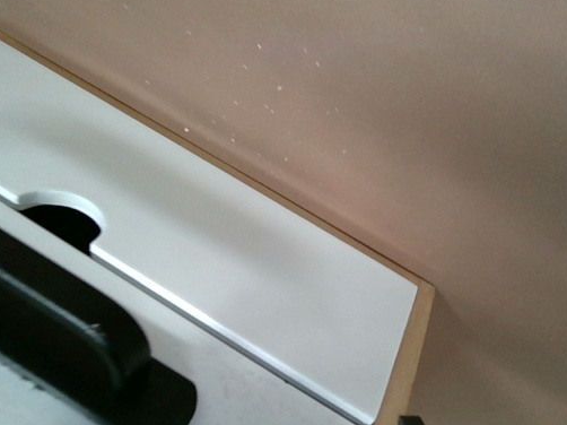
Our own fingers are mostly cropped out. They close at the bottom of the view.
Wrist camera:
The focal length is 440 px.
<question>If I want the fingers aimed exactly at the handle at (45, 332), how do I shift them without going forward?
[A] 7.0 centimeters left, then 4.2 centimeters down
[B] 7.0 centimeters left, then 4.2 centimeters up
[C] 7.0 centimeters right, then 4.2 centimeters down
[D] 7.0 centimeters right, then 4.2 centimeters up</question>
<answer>[B]</answer>
